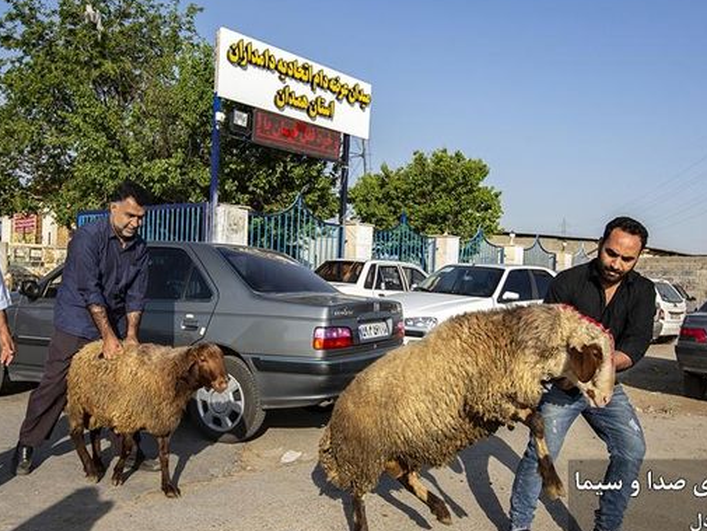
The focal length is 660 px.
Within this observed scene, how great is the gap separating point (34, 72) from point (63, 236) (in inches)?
622

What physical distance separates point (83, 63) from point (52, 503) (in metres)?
21.1

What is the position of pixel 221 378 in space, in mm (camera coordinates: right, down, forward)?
(-907, 780, 4498)

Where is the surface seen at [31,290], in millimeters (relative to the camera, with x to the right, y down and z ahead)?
(-3128, 244, 6267)

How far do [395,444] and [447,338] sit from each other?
665 mm

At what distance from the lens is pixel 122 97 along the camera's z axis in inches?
915

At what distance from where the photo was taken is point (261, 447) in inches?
232

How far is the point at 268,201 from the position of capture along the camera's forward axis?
65.0 feet

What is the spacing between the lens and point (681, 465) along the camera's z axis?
608cm

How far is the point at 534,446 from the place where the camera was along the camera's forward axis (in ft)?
11.4

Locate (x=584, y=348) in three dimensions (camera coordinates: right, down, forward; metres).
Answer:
(1.07, 0.38, 3.12)

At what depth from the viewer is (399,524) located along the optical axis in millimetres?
4269

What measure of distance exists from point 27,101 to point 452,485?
21.3m

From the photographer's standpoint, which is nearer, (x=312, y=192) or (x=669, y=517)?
(x=669, y=517)

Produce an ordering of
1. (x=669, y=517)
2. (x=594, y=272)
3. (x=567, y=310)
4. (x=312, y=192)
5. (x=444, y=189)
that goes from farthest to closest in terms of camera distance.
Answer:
(x=444, y=189)
(x=312, y=192)
(x=669, y=517)
(x=594, y=272)
(x=567, y=310)

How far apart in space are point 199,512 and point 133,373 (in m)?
1.07

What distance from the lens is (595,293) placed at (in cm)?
382

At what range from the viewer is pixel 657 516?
186 inches

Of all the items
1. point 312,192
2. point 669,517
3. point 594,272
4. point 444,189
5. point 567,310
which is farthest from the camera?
point 444,189

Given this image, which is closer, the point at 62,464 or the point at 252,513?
the point at 252,513

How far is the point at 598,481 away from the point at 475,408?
101 inches

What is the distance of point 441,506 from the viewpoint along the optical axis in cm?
415

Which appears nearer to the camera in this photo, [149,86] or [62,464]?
[62,464]
